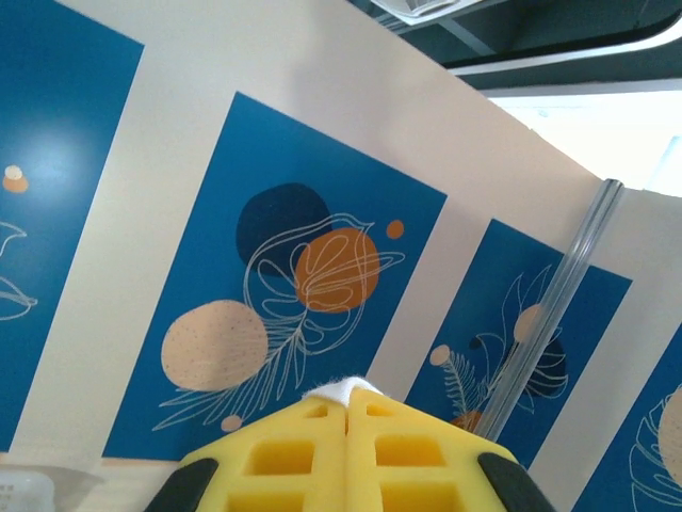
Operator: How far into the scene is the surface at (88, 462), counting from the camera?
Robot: The camera is separated from the surface at (88, 462) by 66.2 centimeters.
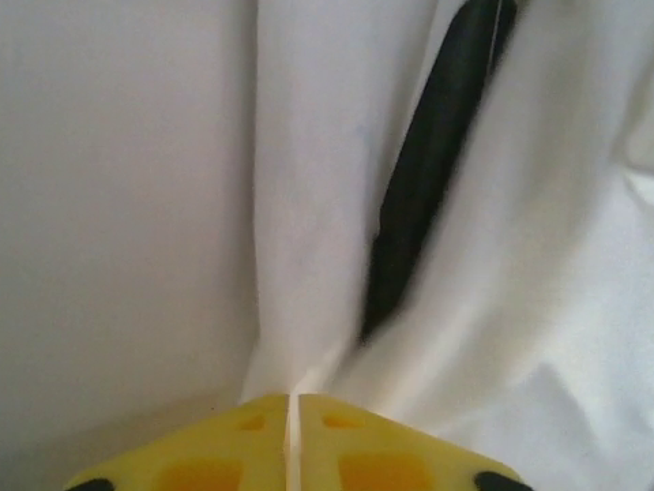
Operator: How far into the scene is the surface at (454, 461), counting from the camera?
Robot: The camera is separated from the surface at (454, 461) by 7.0 centimeters.
